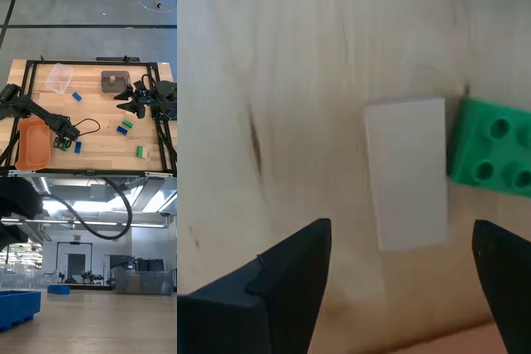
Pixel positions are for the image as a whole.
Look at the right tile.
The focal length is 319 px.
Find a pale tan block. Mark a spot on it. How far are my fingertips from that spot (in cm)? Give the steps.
Where the fingertips would meet: pixel (403, 235), depth ≈ 11.0 cm
Pale tan block: pixel (406, 174), depth ≈ 16.5 cm
Ahead = object depth − fingertip depth = 16.5 − 11.0 = 5.5 cm
Right of the fingertips ≈ 0.7 cm
Down from the fingertips ≈ -2.2 cm
Distance = √(ahead² + right² + down²) = √(5.5² + 0.7² + (-2.2)²) = 6.0 cm
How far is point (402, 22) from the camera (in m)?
0.15
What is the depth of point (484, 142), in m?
0.15
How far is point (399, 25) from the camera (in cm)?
14.7
